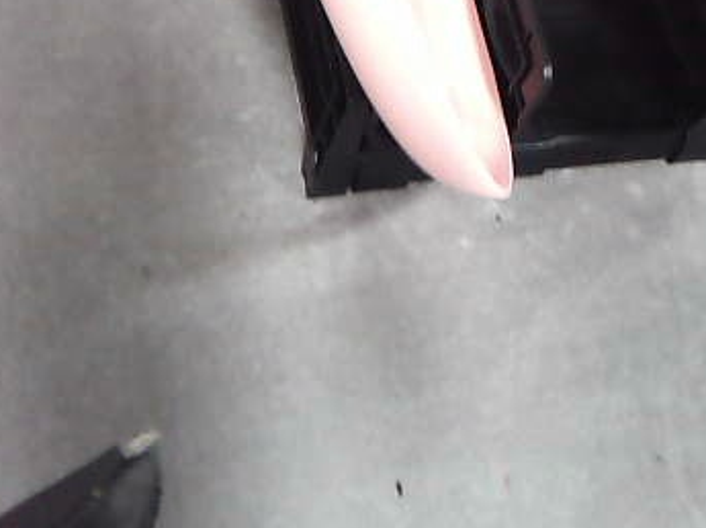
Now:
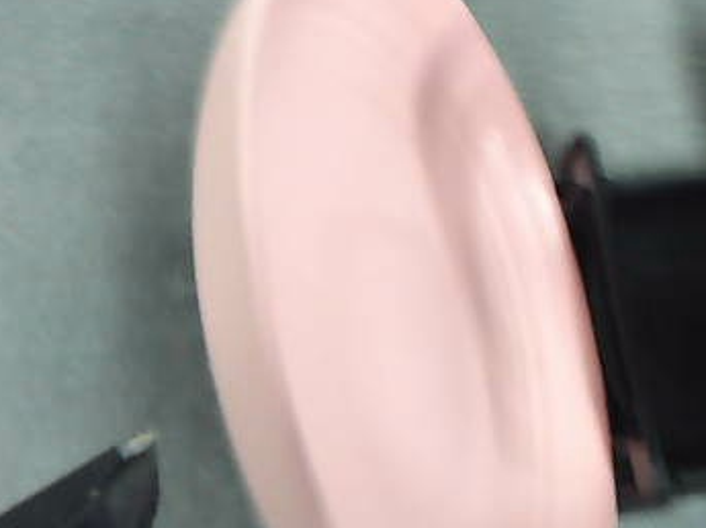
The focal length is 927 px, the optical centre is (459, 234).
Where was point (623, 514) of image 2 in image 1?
[513, 179]
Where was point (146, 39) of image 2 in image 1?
out of view
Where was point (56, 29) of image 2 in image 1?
out of view
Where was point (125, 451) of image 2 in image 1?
on the gripper
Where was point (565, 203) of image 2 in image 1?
out of view
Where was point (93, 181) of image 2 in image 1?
out of view
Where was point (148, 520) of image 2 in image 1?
on the gripper
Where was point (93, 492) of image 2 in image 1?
on the gripper
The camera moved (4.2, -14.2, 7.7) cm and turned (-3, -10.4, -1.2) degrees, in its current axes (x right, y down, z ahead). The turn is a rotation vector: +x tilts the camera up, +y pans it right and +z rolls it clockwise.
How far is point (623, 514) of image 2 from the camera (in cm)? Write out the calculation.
Match in image 1: (513, 179)
Lens distortion: small
With the camera's turn undone = (513, 179) rotated by (3, 10.4, 1.2) degrees = (688, 131)
Disparity in y = 131 - 514 = -383 px
Pixels from centre = 131 - 234 = -103 px
Depth = (focal length * move down - pixels from centre * move ahead) / disparity = (927 * (-14.2) - (-103) * 7.7) / (-383) = (-13163.4 - (-793.1)) / (-383) = -12370.3 / (-383) = 32.3 cm
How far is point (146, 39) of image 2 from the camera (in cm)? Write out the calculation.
Match in image 1: out of view, so can't triangulate
Depth by eye ≈ 34.9 cm
